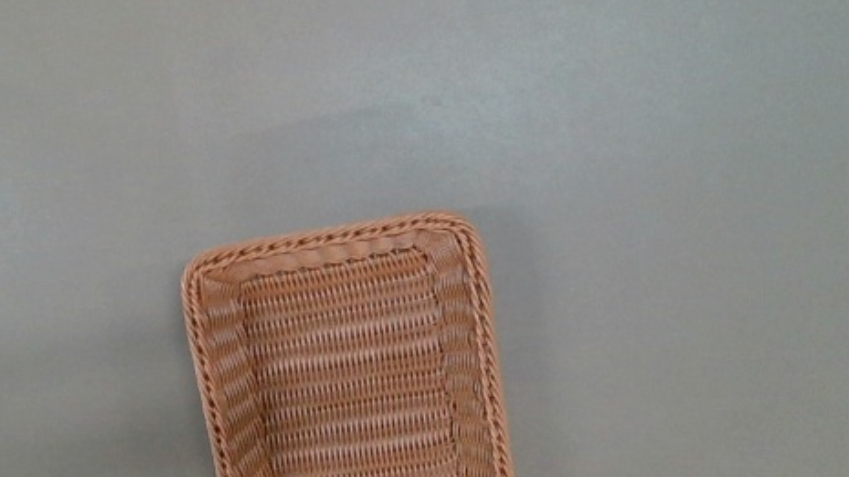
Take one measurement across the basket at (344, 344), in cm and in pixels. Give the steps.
Real size ≈ 24.3 cm
Opposite edges: (213, 449), (501, 400)
Size in the image = sqrt((501 - 213)^2 + (449 - 400)^2) = 292 px
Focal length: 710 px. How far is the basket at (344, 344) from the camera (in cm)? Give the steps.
Depth = focal length * real size / size in the image = 710 * 24.3 / 292 = 59.1 cm
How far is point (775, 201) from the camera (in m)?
0.595
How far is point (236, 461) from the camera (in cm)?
61.0
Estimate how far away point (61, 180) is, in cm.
62.9
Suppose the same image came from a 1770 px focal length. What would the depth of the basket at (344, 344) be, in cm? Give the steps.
Depth = focal length * real size / size in the image = 1770 * 24.3 / 292 = 147.3 cm
